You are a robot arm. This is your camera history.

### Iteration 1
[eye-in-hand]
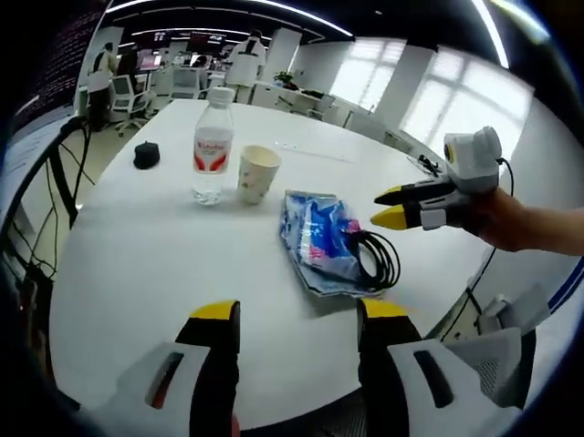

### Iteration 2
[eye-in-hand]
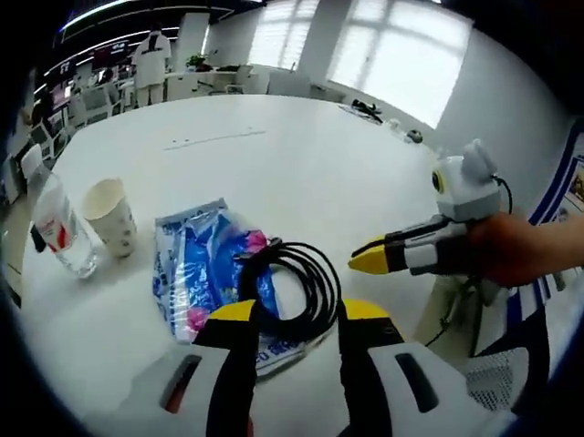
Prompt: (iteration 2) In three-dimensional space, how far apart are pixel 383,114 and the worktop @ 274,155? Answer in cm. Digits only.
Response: 231.7

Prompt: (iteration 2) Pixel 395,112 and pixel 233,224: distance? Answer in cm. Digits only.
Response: 253.2

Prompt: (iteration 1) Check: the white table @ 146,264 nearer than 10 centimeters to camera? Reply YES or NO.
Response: NO

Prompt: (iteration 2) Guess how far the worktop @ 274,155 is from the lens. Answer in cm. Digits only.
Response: 43.5

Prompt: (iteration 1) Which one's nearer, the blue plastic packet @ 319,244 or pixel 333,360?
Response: pixel 333,360

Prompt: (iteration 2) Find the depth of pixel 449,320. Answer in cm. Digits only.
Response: 94.2

